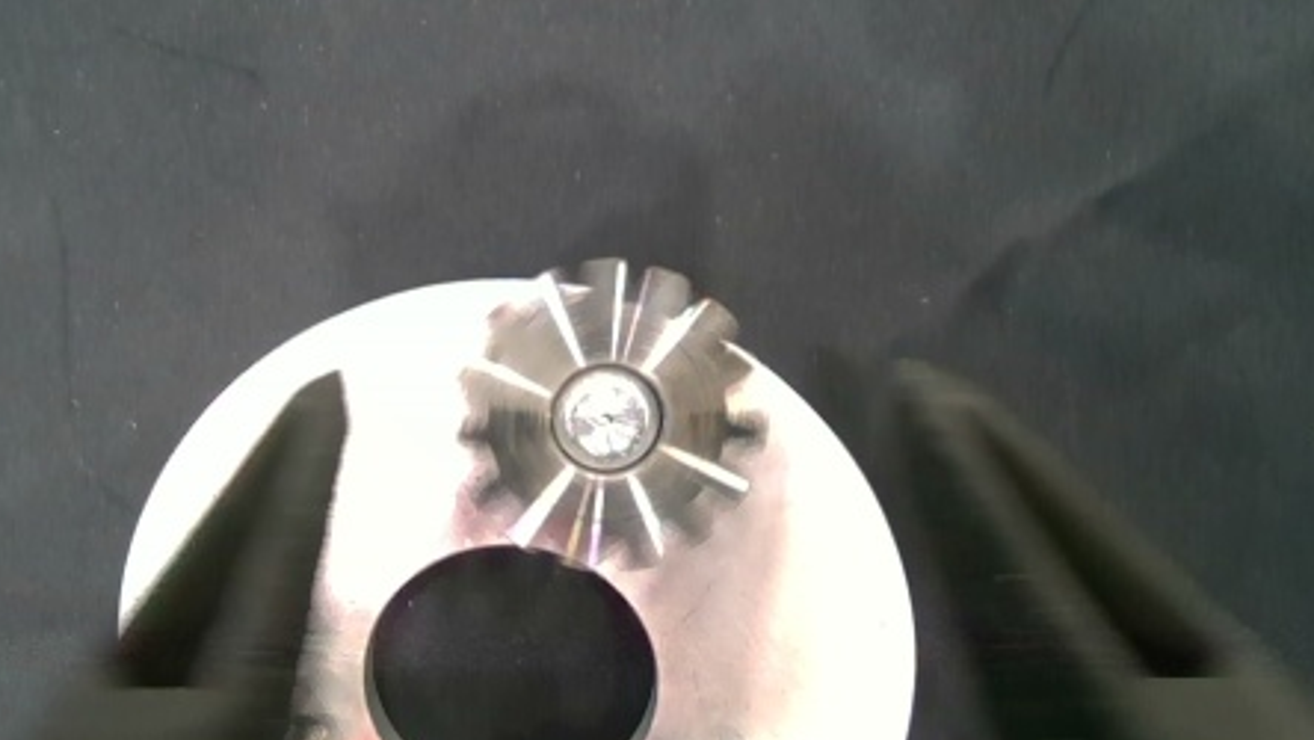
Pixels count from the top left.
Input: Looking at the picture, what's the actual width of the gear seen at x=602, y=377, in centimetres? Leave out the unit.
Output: 3.5
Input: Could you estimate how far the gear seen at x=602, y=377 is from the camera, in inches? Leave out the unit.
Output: 4.8
